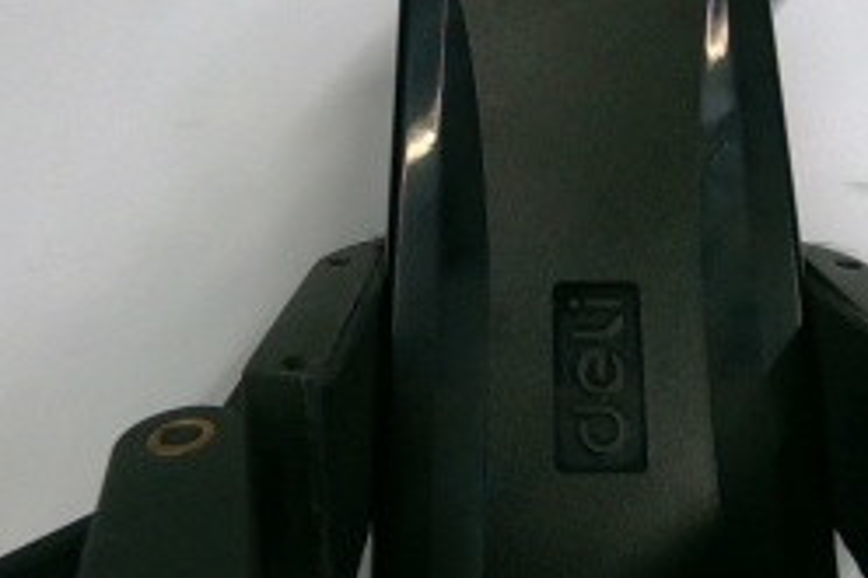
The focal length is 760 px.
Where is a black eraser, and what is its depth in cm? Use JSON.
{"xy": [589, 285], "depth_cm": 8.1}
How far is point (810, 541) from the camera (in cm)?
7.4
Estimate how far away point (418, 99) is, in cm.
8.9
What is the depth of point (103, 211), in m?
0.137
